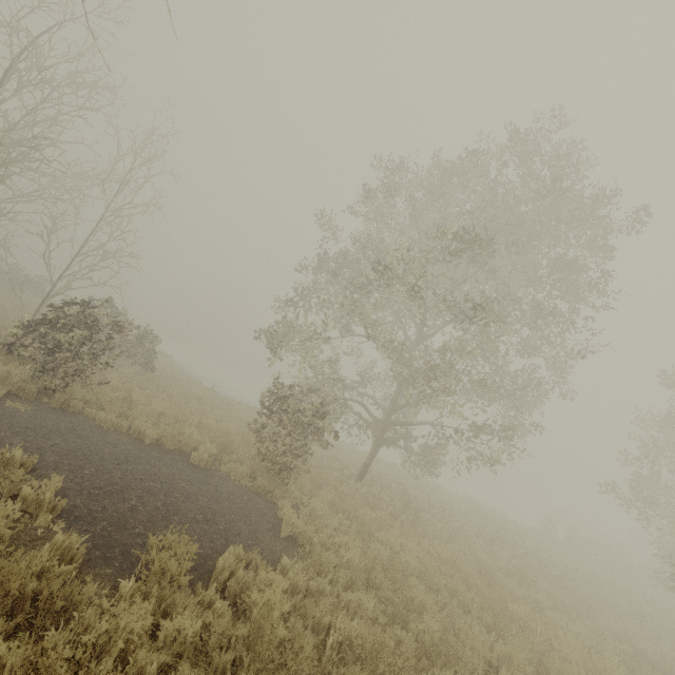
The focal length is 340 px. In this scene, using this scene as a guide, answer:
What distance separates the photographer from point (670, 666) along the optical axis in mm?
9594

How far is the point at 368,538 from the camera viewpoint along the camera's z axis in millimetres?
9039

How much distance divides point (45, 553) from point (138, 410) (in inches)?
273

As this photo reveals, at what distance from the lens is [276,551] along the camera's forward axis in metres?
6.84

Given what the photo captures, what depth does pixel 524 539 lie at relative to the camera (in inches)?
701

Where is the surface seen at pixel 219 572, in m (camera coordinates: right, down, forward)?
(-1.79, 3.57, 5.13)

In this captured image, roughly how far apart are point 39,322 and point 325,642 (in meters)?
10.7

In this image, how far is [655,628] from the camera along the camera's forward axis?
40.2ft

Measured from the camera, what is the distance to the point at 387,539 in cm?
921

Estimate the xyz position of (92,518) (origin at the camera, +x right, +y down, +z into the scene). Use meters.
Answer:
(-3.88, 2.86, 5.34)

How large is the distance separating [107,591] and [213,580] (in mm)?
1448

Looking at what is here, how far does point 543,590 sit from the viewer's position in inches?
443

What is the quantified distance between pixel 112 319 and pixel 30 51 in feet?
26.5

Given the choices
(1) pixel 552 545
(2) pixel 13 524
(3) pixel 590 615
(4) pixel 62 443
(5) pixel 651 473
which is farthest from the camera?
(1) pixel 552 545

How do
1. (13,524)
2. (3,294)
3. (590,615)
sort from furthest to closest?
(3,294)
(590,615)
(13,524)

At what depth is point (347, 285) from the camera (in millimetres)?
14320

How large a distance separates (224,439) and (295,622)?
675 cm

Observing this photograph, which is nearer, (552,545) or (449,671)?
(449,671)

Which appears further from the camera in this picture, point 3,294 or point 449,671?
point 3,294

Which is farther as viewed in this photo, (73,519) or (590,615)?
(590,615)

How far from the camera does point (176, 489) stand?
7457 millimetres
